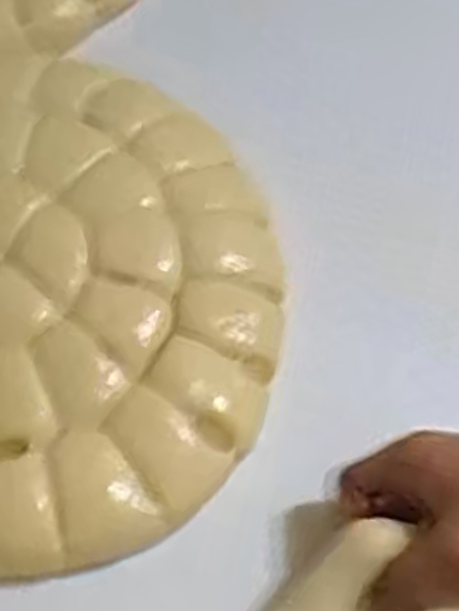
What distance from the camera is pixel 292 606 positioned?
499 mm

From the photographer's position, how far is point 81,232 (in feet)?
1.90

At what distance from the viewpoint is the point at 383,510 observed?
0.51 m

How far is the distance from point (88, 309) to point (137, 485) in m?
0.10

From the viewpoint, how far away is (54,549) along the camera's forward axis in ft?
1.71

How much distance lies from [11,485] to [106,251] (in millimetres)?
143

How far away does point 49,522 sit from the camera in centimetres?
52.2

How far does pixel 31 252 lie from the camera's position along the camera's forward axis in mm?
579

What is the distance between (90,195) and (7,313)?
0.09m

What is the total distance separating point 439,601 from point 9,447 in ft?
0.76

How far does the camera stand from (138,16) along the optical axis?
2.362ft

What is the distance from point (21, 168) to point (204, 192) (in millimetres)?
109

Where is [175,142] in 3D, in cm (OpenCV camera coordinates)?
(-3.4, -10.0, 63.3)

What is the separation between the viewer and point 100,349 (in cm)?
55.8

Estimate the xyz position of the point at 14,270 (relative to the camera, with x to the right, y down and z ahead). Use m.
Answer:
(-0.122, -0.020, 0.576)

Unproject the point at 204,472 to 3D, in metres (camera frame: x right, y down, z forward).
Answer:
(-0.013, 0.089, 0.537)

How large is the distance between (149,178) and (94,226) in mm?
51

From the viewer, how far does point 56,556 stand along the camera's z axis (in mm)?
521
